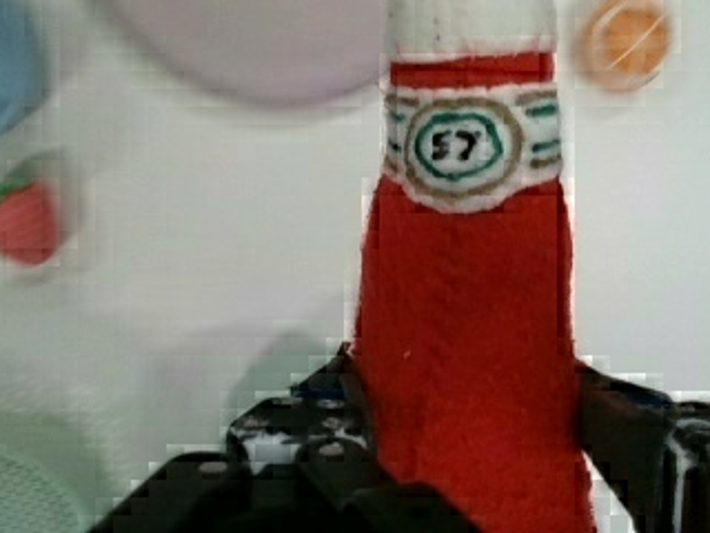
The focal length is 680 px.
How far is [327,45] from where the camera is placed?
1.532 ft

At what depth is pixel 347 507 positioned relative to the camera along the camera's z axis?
89 millimetres

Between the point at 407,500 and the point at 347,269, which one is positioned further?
the point at 347,269

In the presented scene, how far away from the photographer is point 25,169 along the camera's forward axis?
459 mm

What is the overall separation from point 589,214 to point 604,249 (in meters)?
0.025

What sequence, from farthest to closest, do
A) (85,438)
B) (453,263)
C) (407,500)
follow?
(85,438), (453,263), (407,500)

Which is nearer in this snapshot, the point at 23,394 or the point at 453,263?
the point at 453,263

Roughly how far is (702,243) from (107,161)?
0.391m

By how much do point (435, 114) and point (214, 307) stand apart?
1.051 feet

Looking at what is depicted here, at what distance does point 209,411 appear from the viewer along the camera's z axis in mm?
428

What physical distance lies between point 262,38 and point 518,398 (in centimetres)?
37.5

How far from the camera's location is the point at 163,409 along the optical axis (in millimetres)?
430

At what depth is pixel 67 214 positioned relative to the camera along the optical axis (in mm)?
455

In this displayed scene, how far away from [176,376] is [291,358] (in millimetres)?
75

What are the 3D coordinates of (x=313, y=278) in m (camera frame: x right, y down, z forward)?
(-0.027, 0.008, 0.443)

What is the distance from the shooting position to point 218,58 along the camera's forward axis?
18.36 inches

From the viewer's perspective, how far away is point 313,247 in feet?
1.469

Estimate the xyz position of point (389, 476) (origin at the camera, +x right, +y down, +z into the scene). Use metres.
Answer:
(0.005, 0.032, 0.104)

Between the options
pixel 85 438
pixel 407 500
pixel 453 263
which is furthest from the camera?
pixel 85 438

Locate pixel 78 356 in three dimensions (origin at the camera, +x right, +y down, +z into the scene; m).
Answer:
(-0.179, 0.058, 0.440)

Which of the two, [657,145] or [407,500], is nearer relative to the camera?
[407,500]

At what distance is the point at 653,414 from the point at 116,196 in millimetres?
398

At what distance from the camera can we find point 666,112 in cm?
46.1
